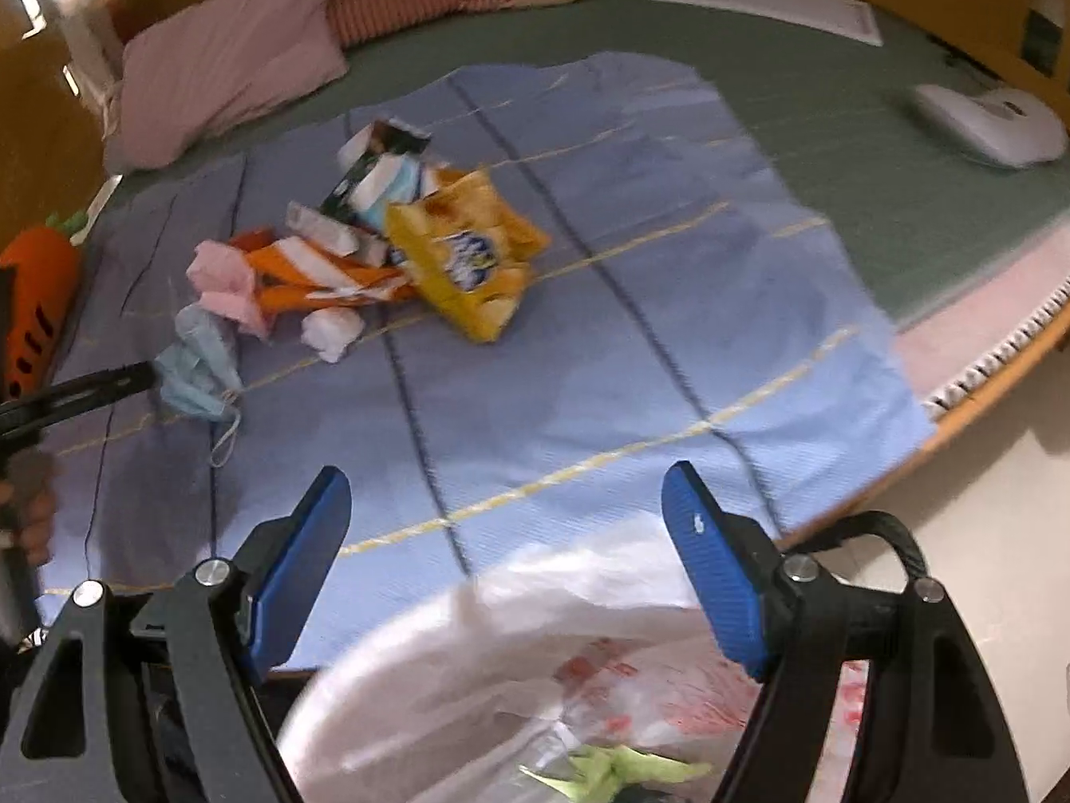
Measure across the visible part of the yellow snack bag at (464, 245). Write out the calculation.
Physical size: about 9.4 cm
Endpoints: (420, 199), (518, 301)
Apparent size = sqrt((518 - 420)^2 + (301 - 199)^2) = 141 px
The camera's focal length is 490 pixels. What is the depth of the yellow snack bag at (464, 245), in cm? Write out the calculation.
Depth = focal length * physical size / apparent size = 490 * 9.4 / 141 = 32.7 cm
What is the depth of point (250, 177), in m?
0.58
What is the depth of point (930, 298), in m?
0.29
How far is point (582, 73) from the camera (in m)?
0.57
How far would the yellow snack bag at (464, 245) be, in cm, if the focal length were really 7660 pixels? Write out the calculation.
Depth = focal length * physical size / apparent size = 7660 * 9.4 / 141 = 510.7 cm
